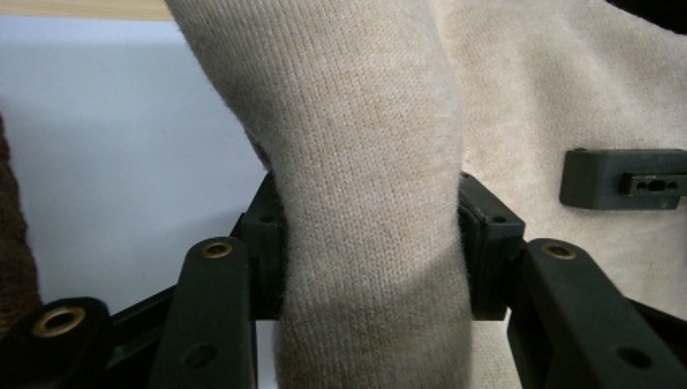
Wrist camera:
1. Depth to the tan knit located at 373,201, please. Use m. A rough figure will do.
Looking through the camera, the tan knit located at 373,201 is about 0.07 meters away.
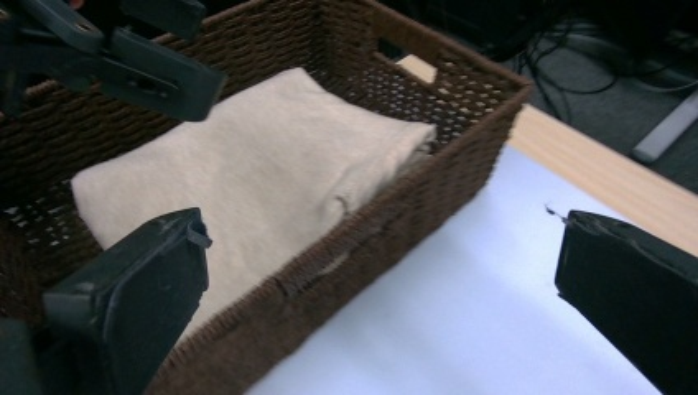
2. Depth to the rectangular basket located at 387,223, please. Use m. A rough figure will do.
Looking through the camera, the rectangular basket located at 387,223 is about 0.24 meters away.
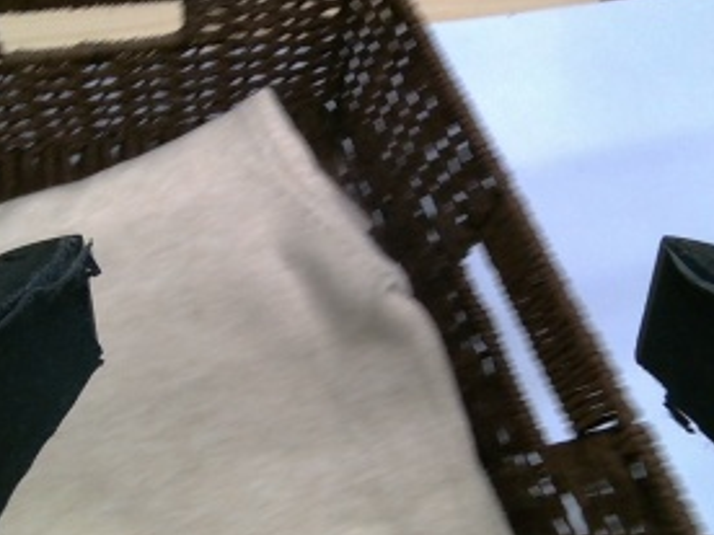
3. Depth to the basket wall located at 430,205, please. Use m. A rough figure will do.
Looking through the camera, the basket wall located at 430,205 is about 0.25 meters away.
